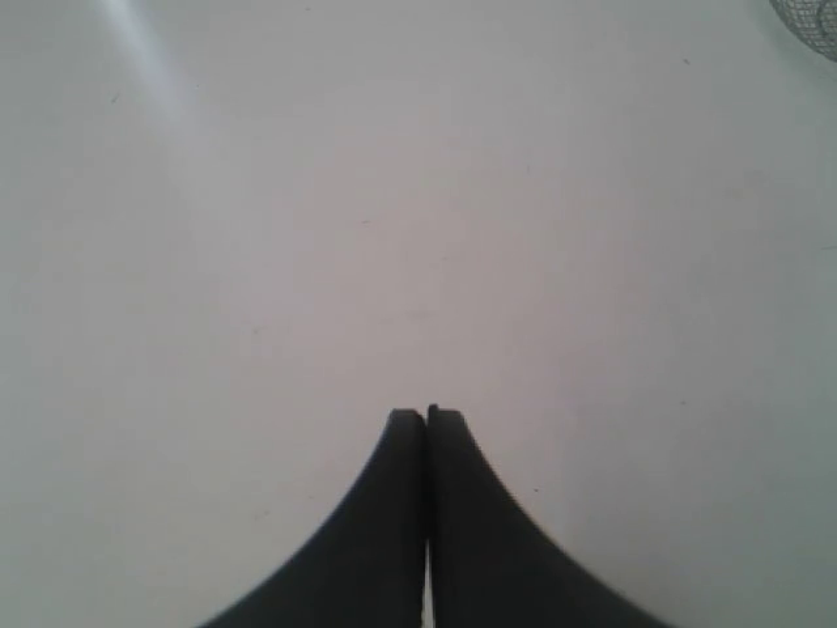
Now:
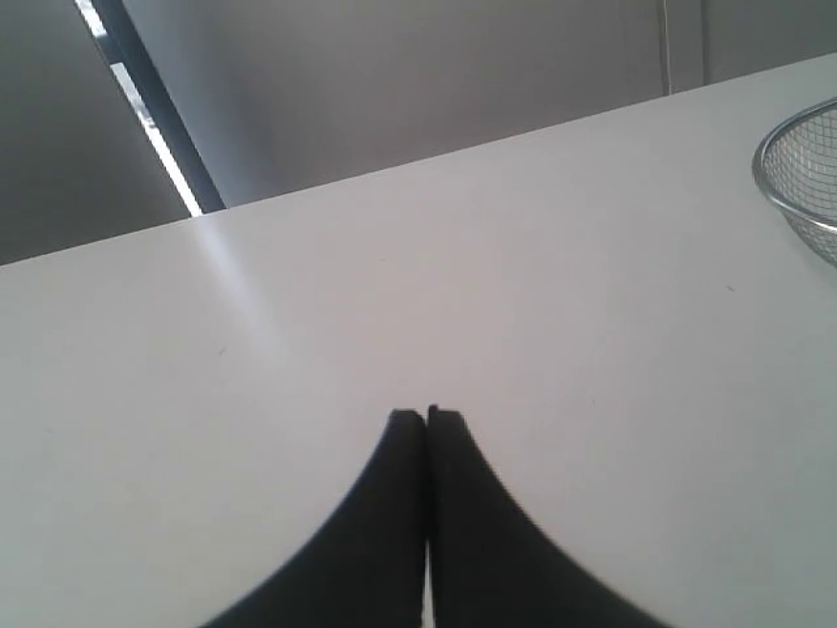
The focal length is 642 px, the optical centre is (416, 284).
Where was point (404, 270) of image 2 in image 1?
[332, 21]
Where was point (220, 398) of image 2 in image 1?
[115, 147]
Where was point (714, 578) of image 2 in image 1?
[623, 334]
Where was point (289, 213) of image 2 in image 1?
out of view
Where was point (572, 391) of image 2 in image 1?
[505, 158]
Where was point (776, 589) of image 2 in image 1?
[681, 345]
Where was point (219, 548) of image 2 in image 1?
[115, 296]
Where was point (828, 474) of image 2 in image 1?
[751, 244]
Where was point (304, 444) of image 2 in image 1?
[211, 199]
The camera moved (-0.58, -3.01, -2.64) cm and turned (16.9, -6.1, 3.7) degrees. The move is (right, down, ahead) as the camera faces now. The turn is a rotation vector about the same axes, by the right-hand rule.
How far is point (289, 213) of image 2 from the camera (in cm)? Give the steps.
Match in image 1: out of view, so can't triangulate
Estimated depth ≈ 69.9 cm
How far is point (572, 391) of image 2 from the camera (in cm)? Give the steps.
Match in image 1: (505, 158)
Lens distortion: small
Corrected for the turn = (505, 158) rotated by (-16.9, 6.1, -3.7) degrees = (572, 341)
Disparity in y = 341 - 391 = -50 px
Pixels from centre = 341 - 284 = 57 px
Depth = (focal length * move down - pixels from centre * move ahead) / disparity = (642 * (-3.01) - 57 * (-2.64)) / (-50) = (-1932.42 - (-150.48)) / (-50) = -1781.94 / (-50) = 35.6 cm
